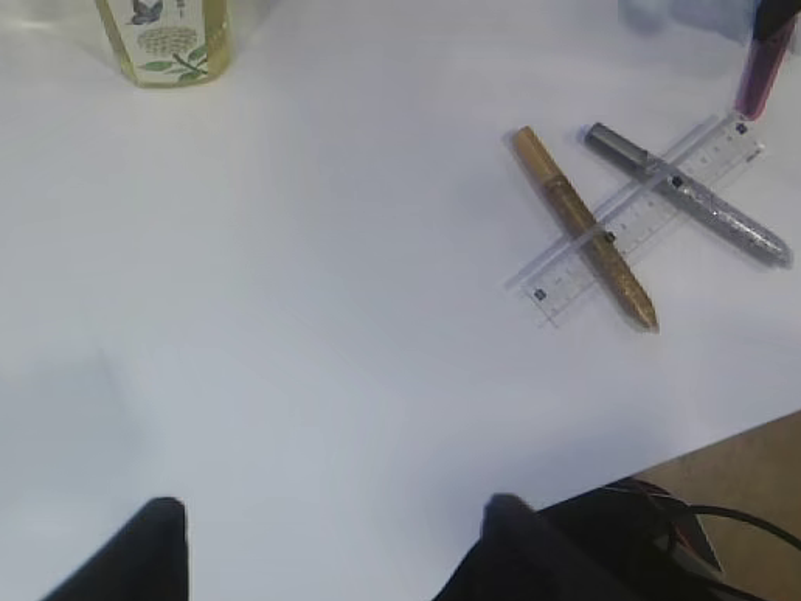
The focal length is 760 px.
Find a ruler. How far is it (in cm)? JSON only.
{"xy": [717, 148], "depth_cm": 42.5}
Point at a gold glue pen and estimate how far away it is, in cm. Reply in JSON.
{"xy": [610, 267], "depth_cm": 40.5}
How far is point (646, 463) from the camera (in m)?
0.398
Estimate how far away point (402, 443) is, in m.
0.392
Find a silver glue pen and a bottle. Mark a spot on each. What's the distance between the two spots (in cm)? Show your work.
Silver glue pen: at (694, 198), depth ≈ 41.4 cm
Bottle: at (169, 42), depth ≈ 36.9 cm
Gap across the image ≈ 28.1 cm
Depth gap = 41.4 − 36.9 = 4.5 cm
Total distance = √(gap across the image² + depth gap²) = √(28.1² + 4.5²) = 28.5 cm
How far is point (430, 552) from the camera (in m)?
0.384
